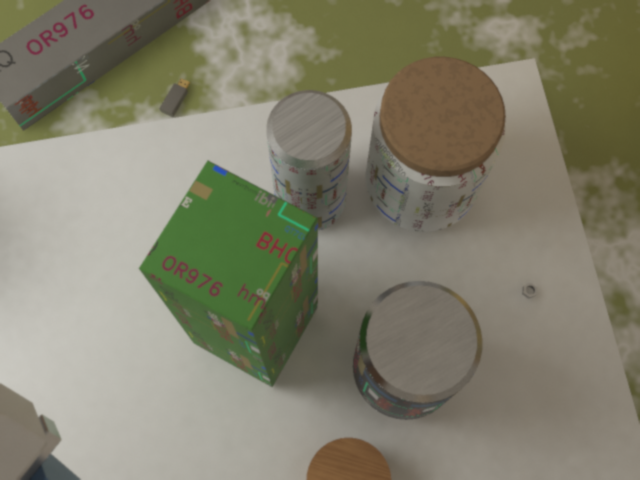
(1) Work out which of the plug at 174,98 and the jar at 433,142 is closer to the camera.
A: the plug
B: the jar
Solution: B
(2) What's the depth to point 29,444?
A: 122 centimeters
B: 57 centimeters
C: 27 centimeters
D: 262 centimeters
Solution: C
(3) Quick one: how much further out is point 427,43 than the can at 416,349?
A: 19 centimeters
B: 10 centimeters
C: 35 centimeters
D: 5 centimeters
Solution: A
